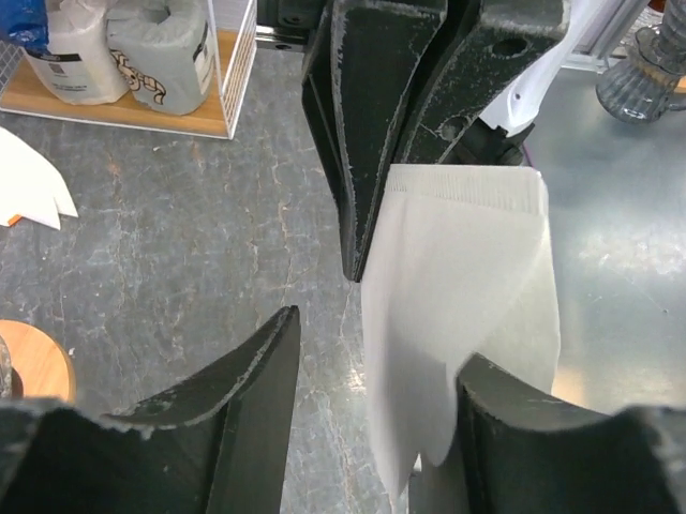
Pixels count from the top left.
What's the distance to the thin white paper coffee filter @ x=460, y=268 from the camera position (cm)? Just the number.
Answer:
10.8
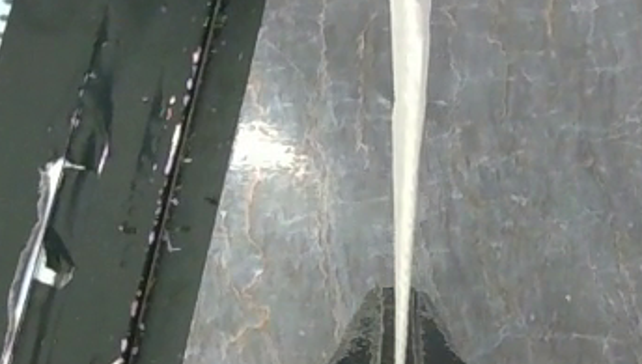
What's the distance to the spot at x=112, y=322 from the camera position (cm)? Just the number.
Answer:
47.1
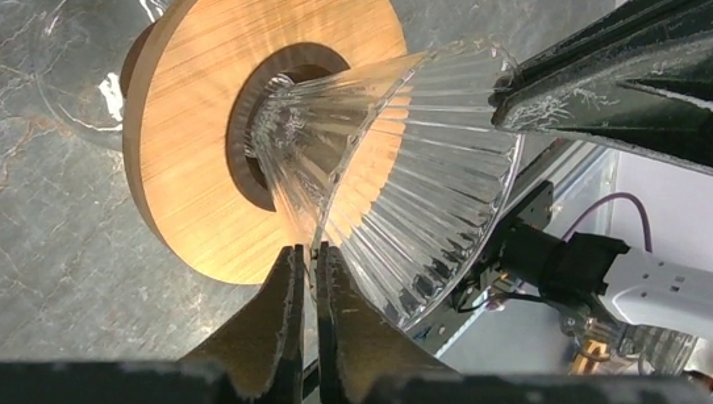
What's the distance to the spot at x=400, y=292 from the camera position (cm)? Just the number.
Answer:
19.4
